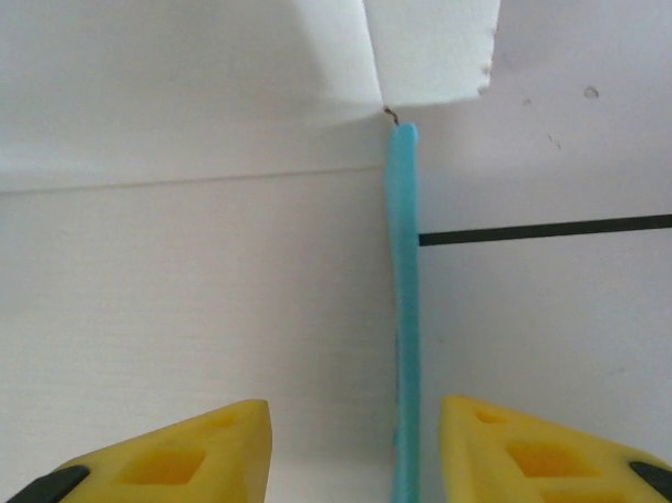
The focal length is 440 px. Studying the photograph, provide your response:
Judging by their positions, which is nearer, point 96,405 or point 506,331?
point 506,331

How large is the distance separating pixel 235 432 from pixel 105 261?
107 millimetres

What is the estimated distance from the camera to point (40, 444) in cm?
14.6

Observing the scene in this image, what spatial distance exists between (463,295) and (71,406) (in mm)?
133

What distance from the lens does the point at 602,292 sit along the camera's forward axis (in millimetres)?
117

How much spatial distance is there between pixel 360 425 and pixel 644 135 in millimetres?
117

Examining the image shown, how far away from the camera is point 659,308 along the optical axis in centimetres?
11.3

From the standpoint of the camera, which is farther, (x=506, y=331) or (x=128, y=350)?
(x=128, y=350)

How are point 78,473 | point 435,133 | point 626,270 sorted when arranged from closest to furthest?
point 78,473 < point 626,270 < point 435,133

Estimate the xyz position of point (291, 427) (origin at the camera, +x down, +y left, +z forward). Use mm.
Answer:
(52, 13, 128)

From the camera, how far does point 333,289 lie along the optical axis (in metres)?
0.135

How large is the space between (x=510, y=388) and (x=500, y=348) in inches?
0.43

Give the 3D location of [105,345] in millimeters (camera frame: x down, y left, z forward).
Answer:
(32, 78, 148)

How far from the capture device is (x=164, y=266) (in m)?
0.149

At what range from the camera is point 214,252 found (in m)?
0.146

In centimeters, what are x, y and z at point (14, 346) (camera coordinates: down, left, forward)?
(3.4, 11.5, 15.6)

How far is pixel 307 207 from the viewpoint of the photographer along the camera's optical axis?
0.467 feet

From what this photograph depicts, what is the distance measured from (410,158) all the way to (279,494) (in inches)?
4.25

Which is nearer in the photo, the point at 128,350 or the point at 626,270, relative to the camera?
the point at 626,270

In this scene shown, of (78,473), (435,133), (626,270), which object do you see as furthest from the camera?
(435,133)

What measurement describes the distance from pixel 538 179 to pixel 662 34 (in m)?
0.057

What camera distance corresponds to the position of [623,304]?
0.379ft

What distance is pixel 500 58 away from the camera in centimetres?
13.8
